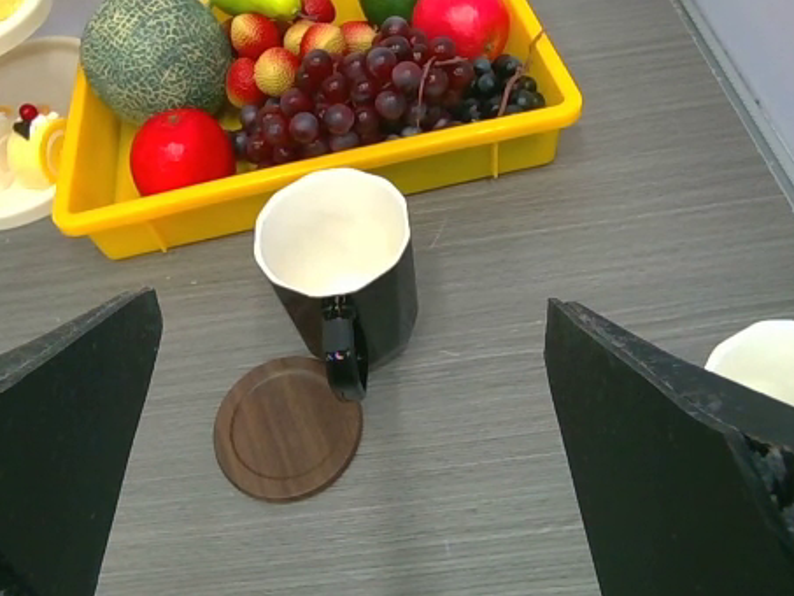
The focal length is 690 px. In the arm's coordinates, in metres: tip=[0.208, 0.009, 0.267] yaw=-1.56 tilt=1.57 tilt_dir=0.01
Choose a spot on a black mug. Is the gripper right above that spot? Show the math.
Black mug: pixel (332, 249)
Spot straight below the gripper: (442, 588)
Offset right in the image ≈ -0.043 m
Offset up in the image ≈ 0.153 m
Image right, in the arm's axes = (cos(yaw), sin(yaw)) = (cos(-1.56), sin(-1.56)) = (0.011, -1.000)
Image up, in the arm's axes = (-sin(yaw), cos(yaw)) = (1.000, 0.011)
Move = offset right · image right + offset up · image up = -0.043 · (0.011, -1.000) + 0.153 · (1.000, 0.011) = (0.153, 0.045) m
Target = tip + move = (0.208, 0.009) + (0.153, 0.045) = (0.361, 0.054) m
Length of the move = √(0.153² + 0.045²) = 0.159 m
Lined up (within 0.02 m)? 0.159 ≥ 0.02, so no
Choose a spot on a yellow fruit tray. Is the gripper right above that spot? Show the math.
Yellow fruit tray: pixel (86, 188)
Spot straight below the gripper: (442, 588)
Offset right in the image ≈ -0.240 m
Offset up in the image ≈ 0.265 m
Image right, in the arm's axes = (cos(yaw), sin(yaw)) = (cos(-1.56), sin(-1.56)) = (0.011, -1.000)
Image up, in the arm's axes = (-sin(yaw), cos(yaw)) = (1.000, 0.011)
Move = offset right · image right + offset up · image up = -0.240 · (0.011, -1.000) + 0.265 · (1.000, 0.011) = (0.262, 0.243) m
Target = tip + move = (0.208, 0.009) + (0.262, 0.243) = (0.470, 0.252) m
Length of the move = √(0.262² + 0.243²) = 0.357 m
Lined up (within 0.02 m)? 0.357 ≥ 0.02, so no
